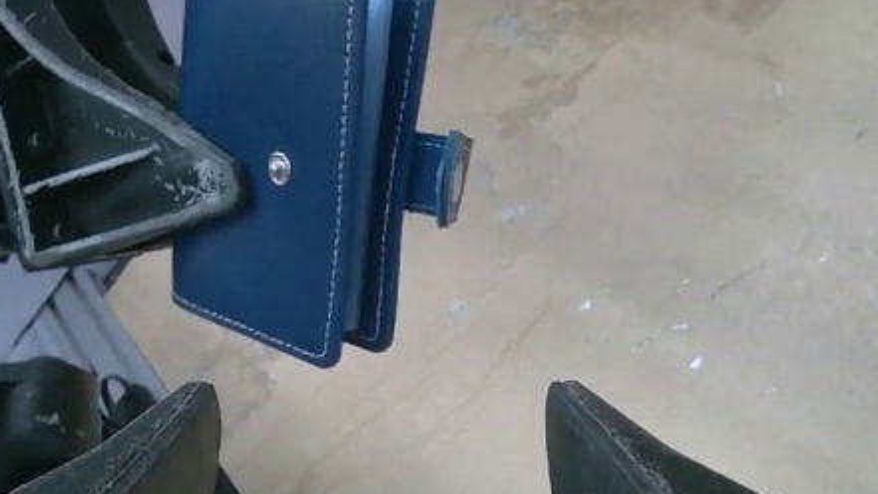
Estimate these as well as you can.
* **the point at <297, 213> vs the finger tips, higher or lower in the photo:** higher
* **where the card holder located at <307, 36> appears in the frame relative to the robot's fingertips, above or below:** above
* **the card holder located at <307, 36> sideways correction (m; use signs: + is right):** -0.019
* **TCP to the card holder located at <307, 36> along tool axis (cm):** 10.9
